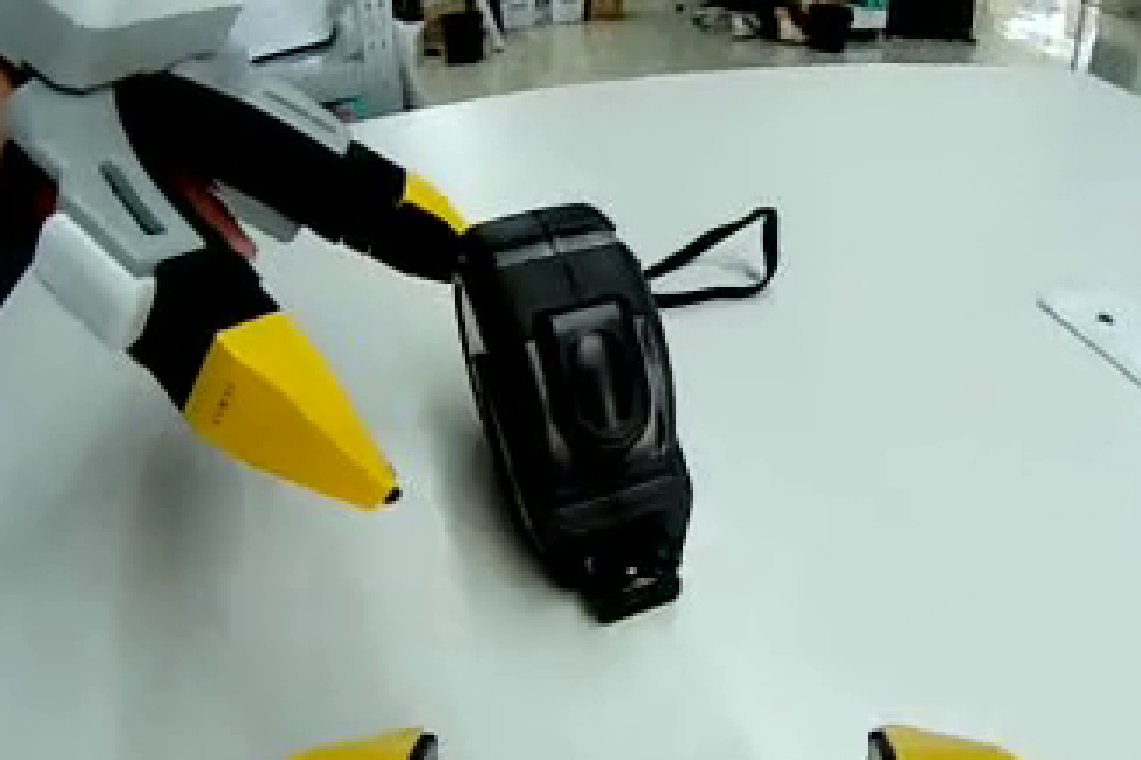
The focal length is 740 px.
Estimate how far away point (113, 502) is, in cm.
21.7
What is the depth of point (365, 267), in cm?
35.0
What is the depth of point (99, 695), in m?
0.156
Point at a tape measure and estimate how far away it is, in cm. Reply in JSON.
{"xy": [579, 404], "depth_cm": 17.1}
